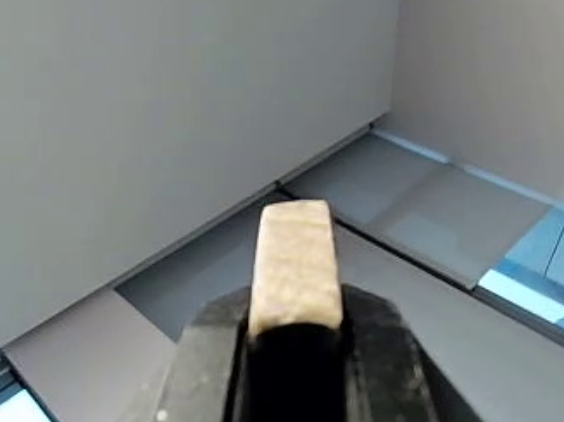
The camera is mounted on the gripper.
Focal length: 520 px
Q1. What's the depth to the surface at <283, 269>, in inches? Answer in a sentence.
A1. The z-distance from the camera to the surface at <283, 269> is 3.2 in.

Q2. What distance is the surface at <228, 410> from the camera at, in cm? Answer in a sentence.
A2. The surface at <228, 410> sits 6.2 cm from the camera.

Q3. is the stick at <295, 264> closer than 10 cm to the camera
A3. Yes.

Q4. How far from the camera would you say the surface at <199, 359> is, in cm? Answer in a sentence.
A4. The z-distance from the camera to the surface at <199, 359> is 7.0 cm.

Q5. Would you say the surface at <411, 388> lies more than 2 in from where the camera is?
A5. Yes.

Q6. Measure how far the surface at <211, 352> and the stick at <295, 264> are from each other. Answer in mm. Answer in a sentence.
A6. A straight line from the surface at <211, 352> to the stick at <295, 264> would be 20 mm long.

